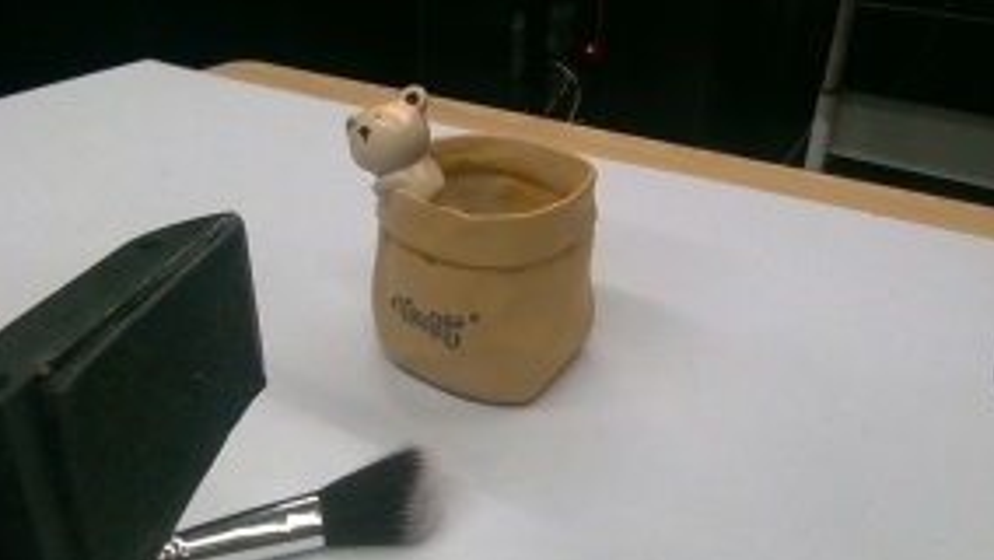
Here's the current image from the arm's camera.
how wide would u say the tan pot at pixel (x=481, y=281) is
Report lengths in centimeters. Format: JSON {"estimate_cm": 7.6}
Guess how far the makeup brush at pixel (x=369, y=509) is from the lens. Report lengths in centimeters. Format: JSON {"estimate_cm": 21.5}
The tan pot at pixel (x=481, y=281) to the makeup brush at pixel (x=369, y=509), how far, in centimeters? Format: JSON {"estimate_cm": 7.6}
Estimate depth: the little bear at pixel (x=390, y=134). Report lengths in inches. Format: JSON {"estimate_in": 9.8}
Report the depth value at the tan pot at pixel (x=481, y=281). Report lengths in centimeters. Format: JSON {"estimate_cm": 24.9}
